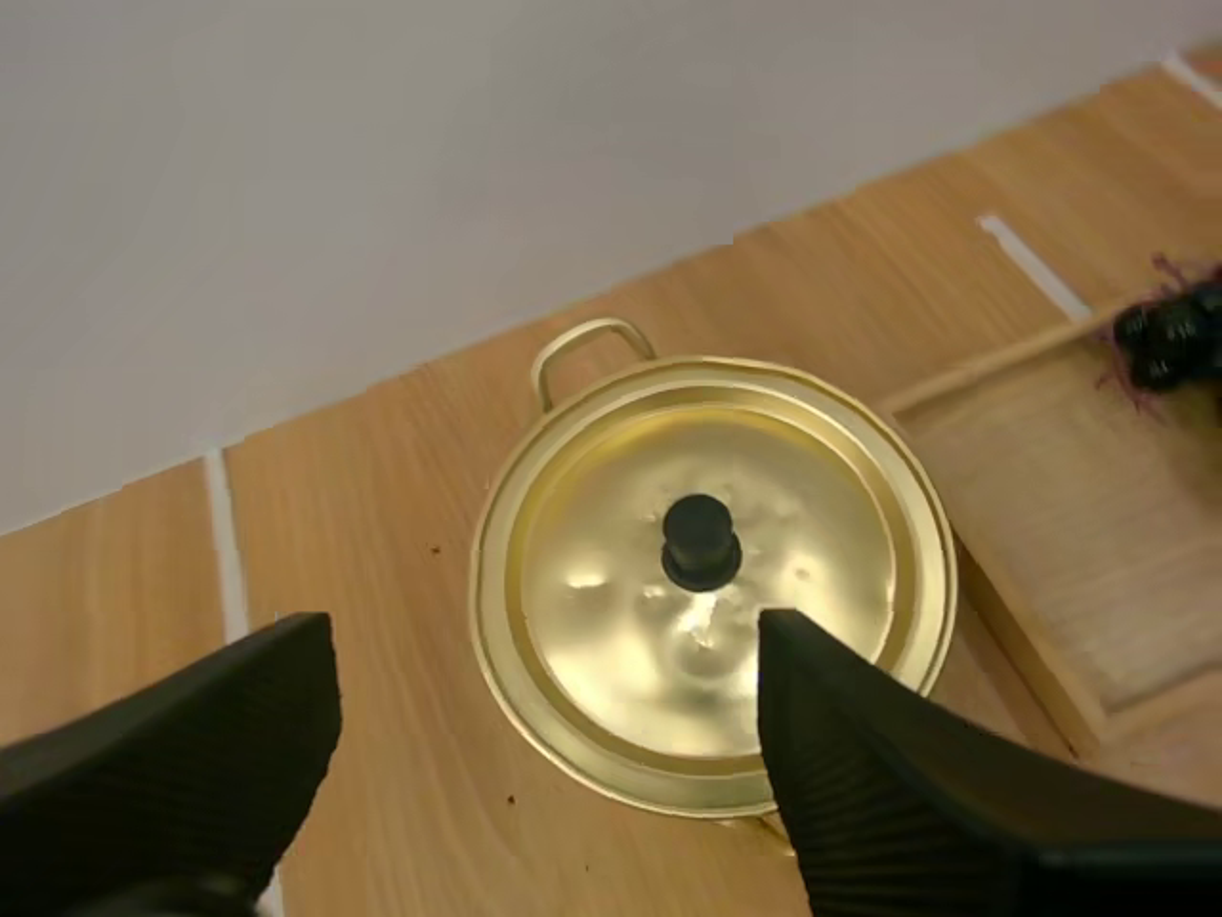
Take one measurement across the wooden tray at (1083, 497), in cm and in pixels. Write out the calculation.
Physical span ≈ 16.4 cm
Edge pixels: (1022, 345), (1185, 713)
Span in the image = √((1185 − 1022)² + (713 − 345)²) = 402 px
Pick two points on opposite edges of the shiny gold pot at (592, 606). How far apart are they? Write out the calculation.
Physical span ≈ 16.7 cm
Edge pixels: (486, 511), (941, 663)
Span in the image = √((941 − 486)² + (663 − 511)²) = 480 px
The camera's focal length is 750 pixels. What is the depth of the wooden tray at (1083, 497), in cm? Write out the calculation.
Depth = focal length × physical span / span in the image = 750 × 16.4 / 402 = 30.6 cm
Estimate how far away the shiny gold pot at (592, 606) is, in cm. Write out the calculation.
Depth = focal length × physical span / span in the image = 750 × 16.7 / 480 = 26.1 cm
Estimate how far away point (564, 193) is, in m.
0.366
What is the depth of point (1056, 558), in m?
0.306
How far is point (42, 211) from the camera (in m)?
0.282
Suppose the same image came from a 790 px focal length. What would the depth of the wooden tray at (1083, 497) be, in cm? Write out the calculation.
Depth = focal length × physical span / span in the image = 790 × 16.4 / 402 = 32.2 cm
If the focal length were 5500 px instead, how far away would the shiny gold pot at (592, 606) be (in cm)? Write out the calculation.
Depth = focal length × physical span / span in the image = 5500 × 16.7 / 480 = 191.4 cm
